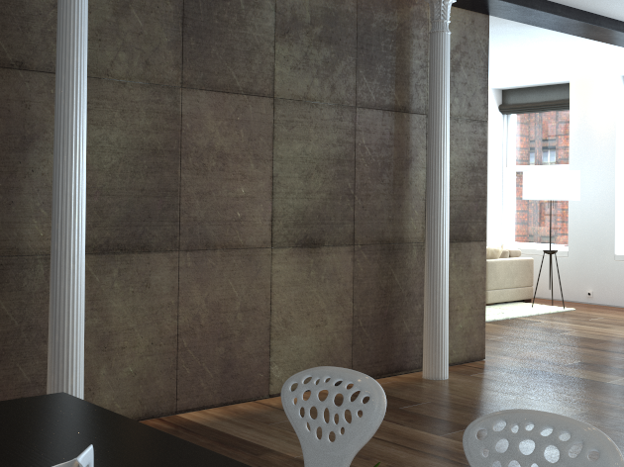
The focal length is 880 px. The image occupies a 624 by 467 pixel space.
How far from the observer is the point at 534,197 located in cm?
1072

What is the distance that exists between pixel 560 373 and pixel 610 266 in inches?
193

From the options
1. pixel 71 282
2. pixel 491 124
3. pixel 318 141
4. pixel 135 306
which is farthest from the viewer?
pixel 491 124

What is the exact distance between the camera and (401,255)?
670 cm

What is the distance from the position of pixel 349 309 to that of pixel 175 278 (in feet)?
4.87

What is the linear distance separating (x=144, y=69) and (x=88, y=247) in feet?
3.61

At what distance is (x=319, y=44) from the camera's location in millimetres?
6080

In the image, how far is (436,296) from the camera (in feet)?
21.5

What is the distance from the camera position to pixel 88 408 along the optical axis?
2.53 meters

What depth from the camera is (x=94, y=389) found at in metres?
5.09

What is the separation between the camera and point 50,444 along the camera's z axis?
2.16m

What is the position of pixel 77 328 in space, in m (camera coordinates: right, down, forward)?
(-1.23, 0.50, 4.67)

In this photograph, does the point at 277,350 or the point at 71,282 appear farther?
the point at 277,350

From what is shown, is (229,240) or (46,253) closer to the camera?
(46,253)

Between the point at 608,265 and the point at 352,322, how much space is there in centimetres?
610

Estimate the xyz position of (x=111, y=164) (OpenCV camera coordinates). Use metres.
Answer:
(-1.16, -0.40, 5.09)

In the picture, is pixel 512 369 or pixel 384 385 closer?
pixel 384 385

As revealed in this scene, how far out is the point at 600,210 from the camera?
11.4m

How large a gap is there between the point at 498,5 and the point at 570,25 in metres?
1.07

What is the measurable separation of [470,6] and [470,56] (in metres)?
0.43

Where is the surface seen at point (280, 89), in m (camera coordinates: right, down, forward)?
(-0.21, -0.97, 5.87)

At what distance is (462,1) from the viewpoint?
6.75 meters

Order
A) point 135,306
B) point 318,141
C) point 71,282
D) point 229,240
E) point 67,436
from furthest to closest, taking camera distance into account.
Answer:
point 318,141 → point 229,240 → point 135,306 → point 71,282 → point 67,436
